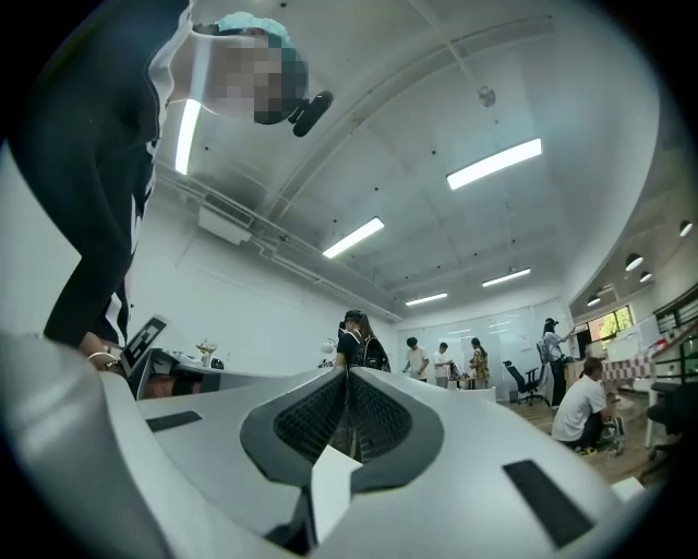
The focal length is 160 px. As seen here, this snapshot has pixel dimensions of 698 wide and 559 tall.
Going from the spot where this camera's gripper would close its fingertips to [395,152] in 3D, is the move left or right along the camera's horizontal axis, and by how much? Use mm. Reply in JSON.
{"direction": "right", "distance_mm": 626}

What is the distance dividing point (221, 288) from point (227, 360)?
1.271 meters

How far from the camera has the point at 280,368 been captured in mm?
2876

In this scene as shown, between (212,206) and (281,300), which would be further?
(281,300)

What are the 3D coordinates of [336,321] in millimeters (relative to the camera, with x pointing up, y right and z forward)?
(-945, -333, 4143)

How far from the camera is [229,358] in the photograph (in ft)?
7.640

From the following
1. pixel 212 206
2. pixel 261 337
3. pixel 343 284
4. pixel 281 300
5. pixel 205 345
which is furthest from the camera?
pixel 343 284

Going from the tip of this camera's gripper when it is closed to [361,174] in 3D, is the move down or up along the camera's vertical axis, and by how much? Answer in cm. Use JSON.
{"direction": "up", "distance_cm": 169.6}

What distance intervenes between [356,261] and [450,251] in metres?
2.382

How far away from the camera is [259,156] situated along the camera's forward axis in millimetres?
1823

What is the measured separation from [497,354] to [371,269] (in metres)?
4.104

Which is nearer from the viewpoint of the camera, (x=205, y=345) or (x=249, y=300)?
(x=205, y=345)

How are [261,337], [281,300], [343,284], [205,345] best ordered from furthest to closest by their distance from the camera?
[343,284], [281,300], [261,337], [205,345]

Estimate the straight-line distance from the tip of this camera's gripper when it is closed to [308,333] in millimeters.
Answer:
3673

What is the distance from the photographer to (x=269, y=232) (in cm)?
281.4

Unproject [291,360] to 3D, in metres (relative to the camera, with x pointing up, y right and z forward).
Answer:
(-1.545, -1.169, 3.076)

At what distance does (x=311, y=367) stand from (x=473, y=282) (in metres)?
4.931

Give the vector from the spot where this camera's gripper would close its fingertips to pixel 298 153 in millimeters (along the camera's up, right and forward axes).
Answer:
(1810, -680, 1715)

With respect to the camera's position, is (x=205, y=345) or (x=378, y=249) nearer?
(x=205, y=345)

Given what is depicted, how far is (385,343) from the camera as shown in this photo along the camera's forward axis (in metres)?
5.099

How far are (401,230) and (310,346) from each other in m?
3.131

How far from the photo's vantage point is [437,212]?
266.5 cm

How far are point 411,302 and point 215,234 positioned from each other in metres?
4.775

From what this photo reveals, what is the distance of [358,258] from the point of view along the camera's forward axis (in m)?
4.157

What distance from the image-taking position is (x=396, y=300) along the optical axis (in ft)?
14.749

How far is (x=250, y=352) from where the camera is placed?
8.557 ft

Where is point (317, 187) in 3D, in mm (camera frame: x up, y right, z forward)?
(1573, -511, 2423)
